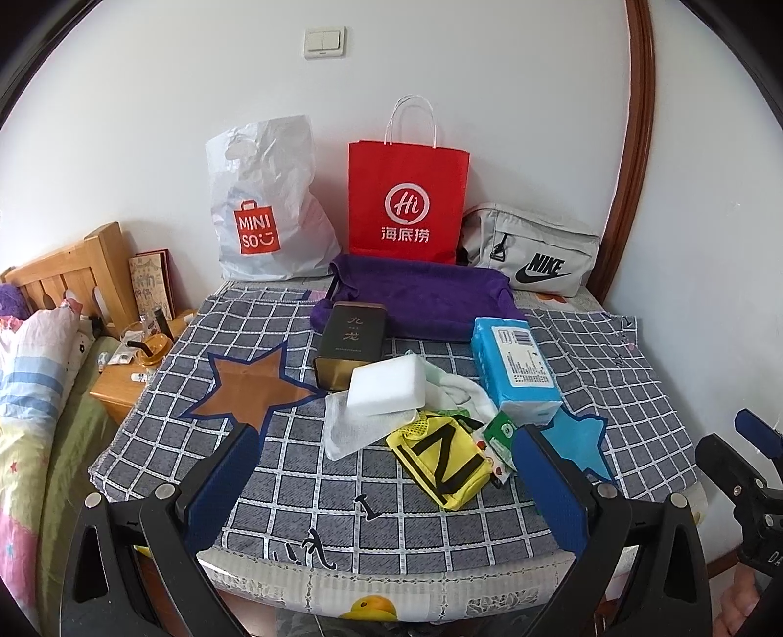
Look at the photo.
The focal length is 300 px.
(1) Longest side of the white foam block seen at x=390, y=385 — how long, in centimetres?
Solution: 8.5
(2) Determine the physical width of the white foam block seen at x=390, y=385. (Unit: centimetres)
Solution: 5.5
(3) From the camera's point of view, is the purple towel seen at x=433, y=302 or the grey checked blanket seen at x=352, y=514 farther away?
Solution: purple towel
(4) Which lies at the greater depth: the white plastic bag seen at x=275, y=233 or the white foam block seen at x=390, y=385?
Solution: white plastic bag
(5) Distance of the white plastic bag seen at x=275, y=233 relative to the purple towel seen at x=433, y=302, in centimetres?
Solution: 31.8
